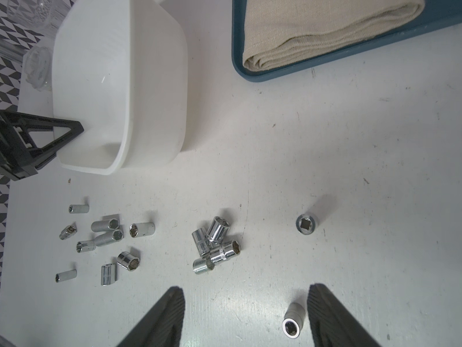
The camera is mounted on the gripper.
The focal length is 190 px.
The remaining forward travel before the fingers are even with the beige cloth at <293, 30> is 13.8 cm.
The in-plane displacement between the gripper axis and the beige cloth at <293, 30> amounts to 4.9 cm right and 11.9 cm up.
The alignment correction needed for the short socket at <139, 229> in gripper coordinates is 11.2 cm left and 6.7 cm down.
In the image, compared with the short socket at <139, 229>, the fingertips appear lower.
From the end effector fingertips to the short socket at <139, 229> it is 17.8 cm.
